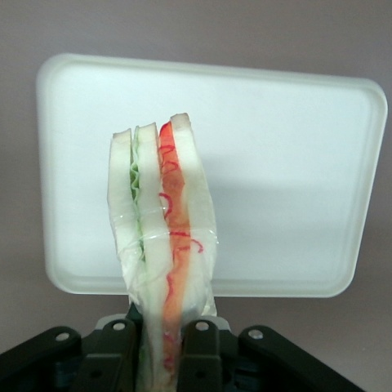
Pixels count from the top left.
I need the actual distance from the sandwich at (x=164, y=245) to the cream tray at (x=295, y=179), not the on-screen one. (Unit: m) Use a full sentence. Measured point to point, the sandwich at (x=164, y=245) and the cream tray at (x=295, y=179) are 0.286 m apart.
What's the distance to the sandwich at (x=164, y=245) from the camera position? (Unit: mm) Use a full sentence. The camera sees the sandwich at (x=164, y=245) at a depth of 132 mm.
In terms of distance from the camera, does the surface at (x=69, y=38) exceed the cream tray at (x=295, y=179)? no
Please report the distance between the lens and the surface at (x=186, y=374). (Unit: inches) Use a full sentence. From where the picture was taken, the surface at (x=186, y=374) is about 3.3 in away.
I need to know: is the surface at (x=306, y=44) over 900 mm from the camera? no
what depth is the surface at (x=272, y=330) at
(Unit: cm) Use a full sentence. From the viewpoint of this photo, the surface at (x=272, y=330) is 11.3 cm away.
